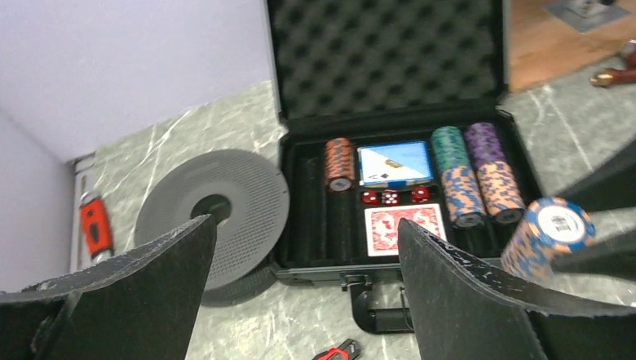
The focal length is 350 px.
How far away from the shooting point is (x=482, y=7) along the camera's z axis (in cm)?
46.8

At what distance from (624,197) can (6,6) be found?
2.274 feet

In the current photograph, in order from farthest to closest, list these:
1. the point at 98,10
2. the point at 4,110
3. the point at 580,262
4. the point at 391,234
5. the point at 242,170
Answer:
the point at 4,110
the point at 98,10
the point at 242,170
the point at 391,234
the point at 580,262

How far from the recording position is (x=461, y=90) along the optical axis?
0.489 meters

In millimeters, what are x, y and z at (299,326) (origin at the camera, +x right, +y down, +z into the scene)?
(-21, 169, 404)

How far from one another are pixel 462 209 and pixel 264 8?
0.368 metres

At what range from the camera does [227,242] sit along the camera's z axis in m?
0.406

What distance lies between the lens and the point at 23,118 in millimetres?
572

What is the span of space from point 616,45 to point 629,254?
53.8 centimetres

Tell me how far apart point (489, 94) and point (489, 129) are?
57 mm

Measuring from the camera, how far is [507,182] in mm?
412

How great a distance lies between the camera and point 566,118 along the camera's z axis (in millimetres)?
506

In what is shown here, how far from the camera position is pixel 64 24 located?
49.6 cm

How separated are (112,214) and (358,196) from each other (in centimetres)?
38.5

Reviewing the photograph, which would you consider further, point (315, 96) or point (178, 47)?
point (178, 47)

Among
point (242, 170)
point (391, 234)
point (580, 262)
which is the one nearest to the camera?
point (580, 262)

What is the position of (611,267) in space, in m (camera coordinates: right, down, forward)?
(0.178, 0.053, 0.210)

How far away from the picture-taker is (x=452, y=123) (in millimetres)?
483

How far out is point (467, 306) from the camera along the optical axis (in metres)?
0.079

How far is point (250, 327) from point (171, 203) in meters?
0.186

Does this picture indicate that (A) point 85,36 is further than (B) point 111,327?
Yes

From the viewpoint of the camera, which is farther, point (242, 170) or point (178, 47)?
point (178, 47)

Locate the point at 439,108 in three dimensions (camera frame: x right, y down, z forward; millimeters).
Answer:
(166, -98, 480)
